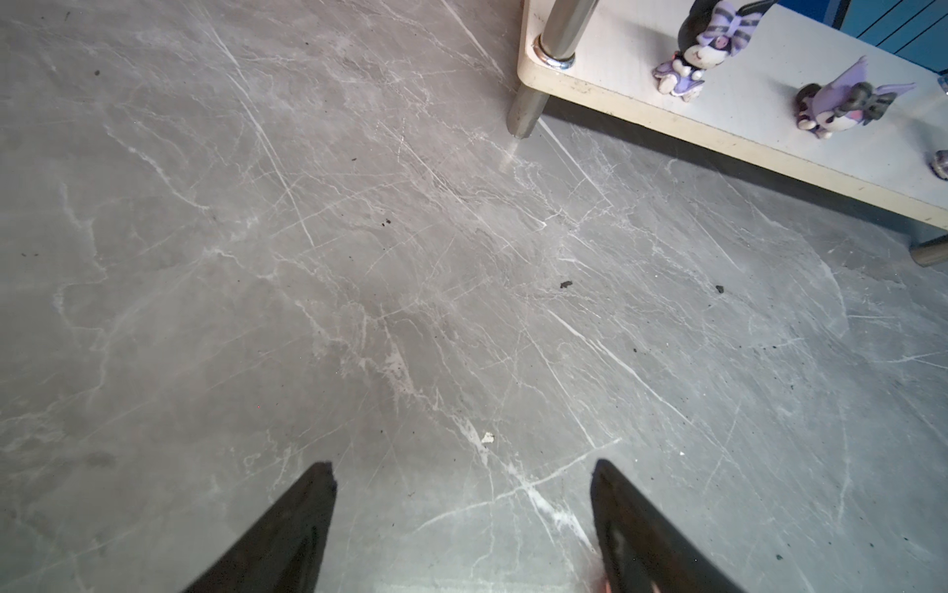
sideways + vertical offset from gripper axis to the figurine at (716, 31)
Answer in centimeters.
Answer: Move 15.8cm right and 12.8cm up.
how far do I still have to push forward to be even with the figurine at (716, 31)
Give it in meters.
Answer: The figurine at (716, 31): 0.182m.
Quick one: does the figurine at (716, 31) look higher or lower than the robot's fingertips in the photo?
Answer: In the photo, the figurine at (716, 31) appears higher than the robot's fingertips.
